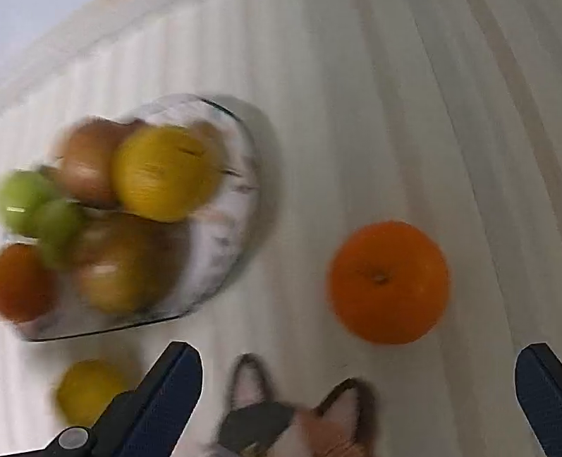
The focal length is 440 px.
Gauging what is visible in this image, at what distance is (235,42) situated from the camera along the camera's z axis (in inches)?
13.28

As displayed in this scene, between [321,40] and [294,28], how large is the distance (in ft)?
0.094

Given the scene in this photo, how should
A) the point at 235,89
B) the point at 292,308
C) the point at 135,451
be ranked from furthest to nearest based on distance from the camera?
the point at 235,89, the point at 292,308, the point at 135,451

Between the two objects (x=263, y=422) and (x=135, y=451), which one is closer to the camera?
(x=135, y=451)

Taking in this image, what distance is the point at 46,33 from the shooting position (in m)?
0.388

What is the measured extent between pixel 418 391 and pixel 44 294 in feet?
0.937

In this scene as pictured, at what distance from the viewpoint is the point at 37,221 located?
0.297 meters

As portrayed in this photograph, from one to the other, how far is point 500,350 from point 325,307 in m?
0.104

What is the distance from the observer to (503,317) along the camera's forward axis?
0.213 m

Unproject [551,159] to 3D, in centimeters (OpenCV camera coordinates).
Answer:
(16.1, -4.3, 22.3)

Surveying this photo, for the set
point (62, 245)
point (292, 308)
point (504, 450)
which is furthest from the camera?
point (62, 245)

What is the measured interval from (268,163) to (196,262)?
82 millimetres

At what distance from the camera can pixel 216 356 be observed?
271 mm

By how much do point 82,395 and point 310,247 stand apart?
0.177 m

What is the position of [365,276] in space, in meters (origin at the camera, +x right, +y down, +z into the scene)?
(0.040, 0.023, 0.202)

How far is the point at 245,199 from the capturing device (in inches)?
10.46

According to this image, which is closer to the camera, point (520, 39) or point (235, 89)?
point (520, 39)

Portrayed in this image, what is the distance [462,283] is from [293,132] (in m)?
0.149

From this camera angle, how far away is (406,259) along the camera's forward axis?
0.647 ft

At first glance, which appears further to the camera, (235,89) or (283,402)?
(235,89)

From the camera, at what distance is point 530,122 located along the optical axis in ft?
0.765

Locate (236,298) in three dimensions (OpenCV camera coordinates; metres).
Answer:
(-0.029, 0.044, 0.276)

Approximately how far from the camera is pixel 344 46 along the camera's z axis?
0.976ft
